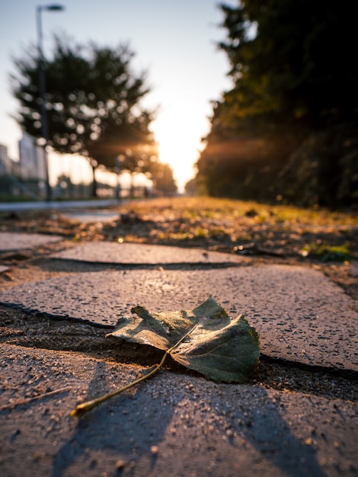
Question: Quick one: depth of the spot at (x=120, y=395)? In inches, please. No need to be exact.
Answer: It's 13 inches away.

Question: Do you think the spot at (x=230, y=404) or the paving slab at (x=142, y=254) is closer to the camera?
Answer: The nearer one is the spot at (x=230, y=404).

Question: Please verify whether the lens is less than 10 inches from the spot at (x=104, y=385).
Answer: no

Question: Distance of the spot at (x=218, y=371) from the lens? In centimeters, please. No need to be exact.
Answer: Looks like 34 centimeters.

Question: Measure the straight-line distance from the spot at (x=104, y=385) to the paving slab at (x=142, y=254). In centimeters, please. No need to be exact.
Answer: About 43 centimeters, straight-line.

